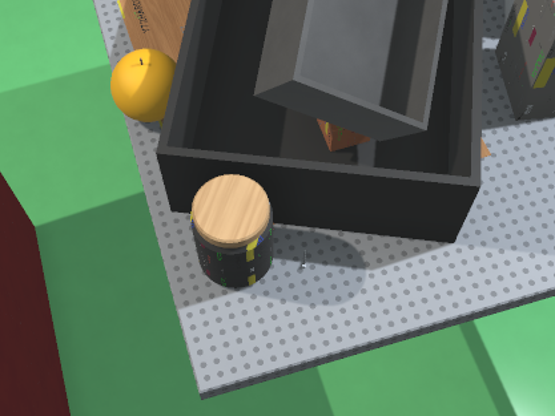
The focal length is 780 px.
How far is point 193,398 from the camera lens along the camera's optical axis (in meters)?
1.580

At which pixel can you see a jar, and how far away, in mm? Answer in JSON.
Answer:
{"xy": [233, 230], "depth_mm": 708}

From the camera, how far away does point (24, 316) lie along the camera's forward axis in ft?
4.553

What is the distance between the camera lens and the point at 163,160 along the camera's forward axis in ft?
2.442

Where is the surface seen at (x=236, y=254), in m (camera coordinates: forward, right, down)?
(0.720, -0.038, 0.043)

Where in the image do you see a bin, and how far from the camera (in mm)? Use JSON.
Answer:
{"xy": [361, 12], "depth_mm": 840}

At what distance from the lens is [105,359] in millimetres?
1617

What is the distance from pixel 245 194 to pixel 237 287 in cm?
11.5

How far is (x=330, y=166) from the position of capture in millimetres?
727

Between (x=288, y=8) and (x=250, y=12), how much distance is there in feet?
0.736

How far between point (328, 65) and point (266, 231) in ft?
0.655

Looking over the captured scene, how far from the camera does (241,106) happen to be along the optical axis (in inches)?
35.48

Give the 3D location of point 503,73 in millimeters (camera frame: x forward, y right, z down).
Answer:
(916, 258, -154)

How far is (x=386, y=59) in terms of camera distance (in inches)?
33.58

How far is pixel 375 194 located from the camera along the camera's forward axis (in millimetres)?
753

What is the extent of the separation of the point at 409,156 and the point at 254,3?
283mm
